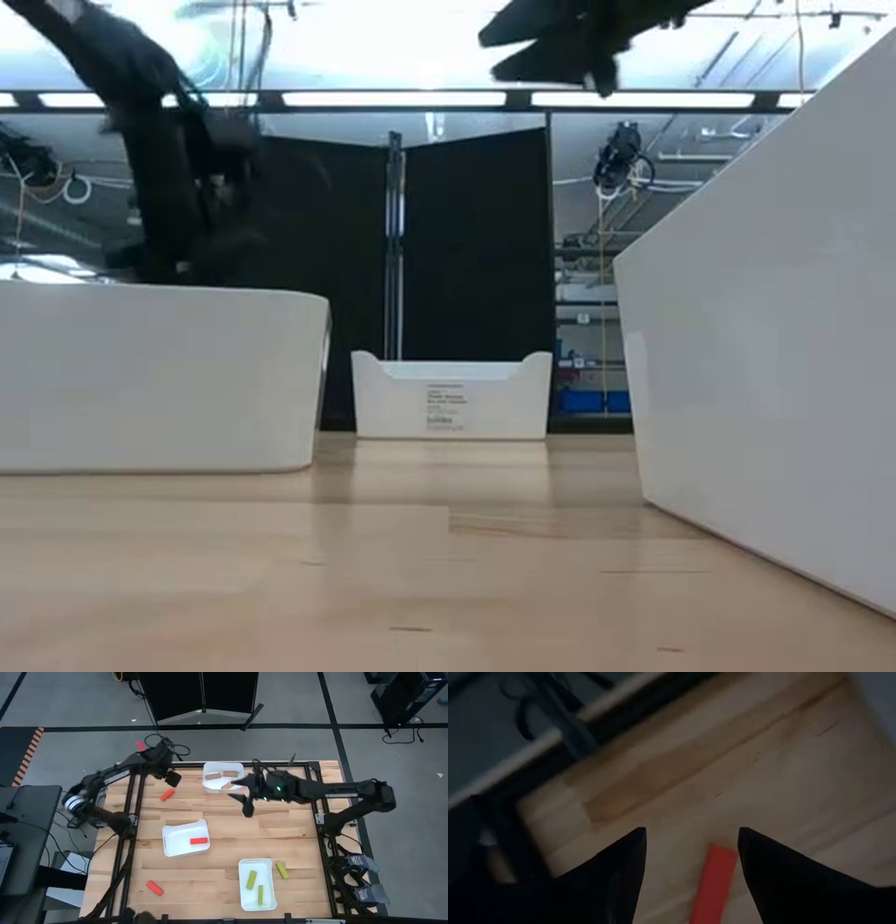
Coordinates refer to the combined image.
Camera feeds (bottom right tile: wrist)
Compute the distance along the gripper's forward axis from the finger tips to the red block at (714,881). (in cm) 6.6 cm.
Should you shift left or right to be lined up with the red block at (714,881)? Right.
